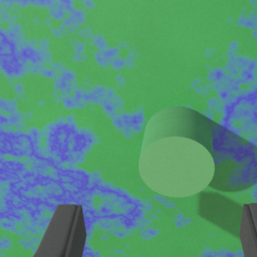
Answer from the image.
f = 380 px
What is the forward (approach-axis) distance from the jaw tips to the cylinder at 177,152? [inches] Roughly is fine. That'd be 1 inch.
